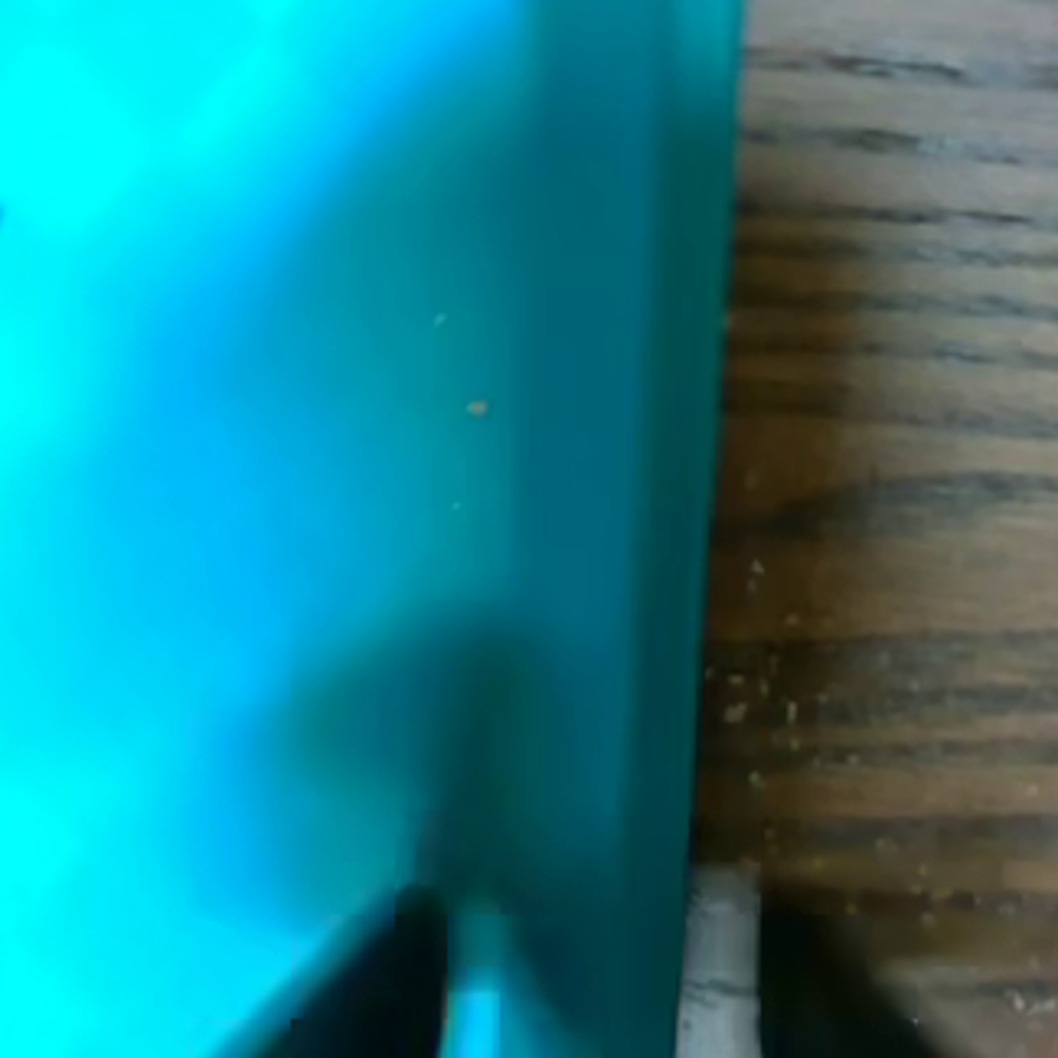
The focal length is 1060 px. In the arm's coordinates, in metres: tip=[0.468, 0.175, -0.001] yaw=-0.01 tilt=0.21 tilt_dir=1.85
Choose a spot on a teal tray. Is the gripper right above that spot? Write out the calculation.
Teal tray: pixel (50, 465)
Going straight down, the gripper lands at: (592, 946)
Offset right in the image ≈ -0.046 m
Offset up in the image ≈ 0.043 m
Image right, in the arm's axes = (cos(yaw), sin(yaw)) = (cos(-0.01), sin(-0.01)) = (1.000, -0.010)
Image up, in the arm's axes = (-sin(yaw), cos(yaw)) = (0.010, 1.000)
Move = offset right × image right + offset up × image up = -0.046 × (1.000, -0.010) + 0.043 × (0.010, 1.000) = (-0.046, 0.043) m
Target = tip + move = (0.468, 0.175) + (-0.046, 0.043) = (0.422, 0.218) m
Length of the move = √((-0.046)² + 0.043²) = 0.063 m
Lined up (within 0.02 m)? 0.063 ≥ 0.02, so no
